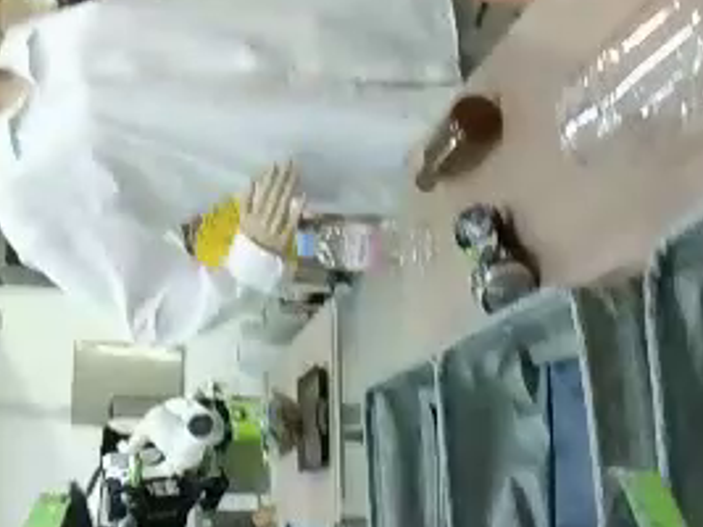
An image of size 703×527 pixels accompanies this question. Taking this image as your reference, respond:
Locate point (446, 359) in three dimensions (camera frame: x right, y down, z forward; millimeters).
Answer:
(83, 84, 824)

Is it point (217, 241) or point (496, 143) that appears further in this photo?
point (217, 241)

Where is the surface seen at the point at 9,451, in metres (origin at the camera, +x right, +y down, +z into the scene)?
(-2.010, 1.114, 5.266)

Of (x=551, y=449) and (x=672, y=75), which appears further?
(x=551, y=449)

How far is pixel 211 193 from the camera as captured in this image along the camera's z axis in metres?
1.36

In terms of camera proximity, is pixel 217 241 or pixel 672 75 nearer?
pixel 672 75

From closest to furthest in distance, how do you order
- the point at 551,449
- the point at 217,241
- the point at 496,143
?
the point at 551,449 → the point at 496,143 → the point at 217,241

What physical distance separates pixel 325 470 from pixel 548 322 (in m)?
1.95

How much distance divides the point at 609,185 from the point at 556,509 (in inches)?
10.79

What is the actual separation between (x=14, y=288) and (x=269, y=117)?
4.58m

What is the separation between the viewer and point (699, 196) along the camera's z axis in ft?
1.98

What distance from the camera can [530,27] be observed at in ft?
2.92

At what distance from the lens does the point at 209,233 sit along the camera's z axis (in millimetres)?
1379

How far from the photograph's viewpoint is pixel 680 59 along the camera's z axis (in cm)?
62.4

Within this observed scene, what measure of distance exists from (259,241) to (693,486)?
0.90 meters

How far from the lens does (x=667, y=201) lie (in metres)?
0.64

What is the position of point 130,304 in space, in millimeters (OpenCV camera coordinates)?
(-320, 60, 1350)

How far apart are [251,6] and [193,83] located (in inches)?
5.74

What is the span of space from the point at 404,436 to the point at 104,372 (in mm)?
4273

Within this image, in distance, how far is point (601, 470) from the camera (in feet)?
1.78

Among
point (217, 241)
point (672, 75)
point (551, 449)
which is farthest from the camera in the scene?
point (217, 241)

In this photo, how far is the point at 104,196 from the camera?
1300 mm

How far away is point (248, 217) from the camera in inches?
51.92
